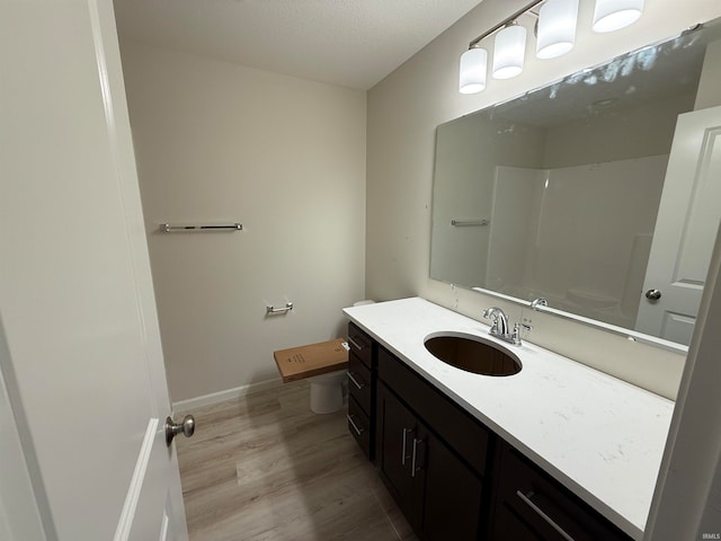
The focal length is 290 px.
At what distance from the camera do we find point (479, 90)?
1.41 m

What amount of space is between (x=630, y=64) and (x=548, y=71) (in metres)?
0.29

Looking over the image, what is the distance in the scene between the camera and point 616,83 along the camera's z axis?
39.5 inches

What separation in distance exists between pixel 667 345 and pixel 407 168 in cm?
158

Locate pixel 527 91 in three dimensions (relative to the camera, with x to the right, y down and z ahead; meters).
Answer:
(0.72, -0.77, 1.26)

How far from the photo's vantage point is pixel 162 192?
73.8 inches

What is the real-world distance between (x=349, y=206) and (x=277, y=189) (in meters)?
0.61

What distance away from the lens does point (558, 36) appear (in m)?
1.02

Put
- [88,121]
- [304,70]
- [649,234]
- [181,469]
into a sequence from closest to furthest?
1. [88,121]
2. [649,234]
3. [181,469]
4. [304,70]

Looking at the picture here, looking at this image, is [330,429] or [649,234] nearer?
[649,234]

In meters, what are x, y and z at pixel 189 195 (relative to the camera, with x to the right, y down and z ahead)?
(-1.14, -0.50, 1.95)

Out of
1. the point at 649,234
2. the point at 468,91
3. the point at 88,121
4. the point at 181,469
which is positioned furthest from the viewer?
the point at 181,469

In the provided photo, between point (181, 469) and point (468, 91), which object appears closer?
point (468, 91)

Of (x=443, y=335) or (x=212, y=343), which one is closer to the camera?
(x=443, y=335)

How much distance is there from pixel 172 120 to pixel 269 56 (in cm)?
73

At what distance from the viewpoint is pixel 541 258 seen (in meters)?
1.29

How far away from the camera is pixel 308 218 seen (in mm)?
2342

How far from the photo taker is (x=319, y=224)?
7.86ft

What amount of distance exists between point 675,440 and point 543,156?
49.2 inches

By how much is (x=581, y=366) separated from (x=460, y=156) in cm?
118

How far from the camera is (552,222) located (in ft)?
4.03

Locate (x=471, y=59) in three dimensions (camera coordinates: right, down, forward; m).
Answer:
(0.51, -0.98, 1.36)

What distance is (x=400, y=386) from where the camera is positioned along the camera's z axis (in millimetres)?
1275
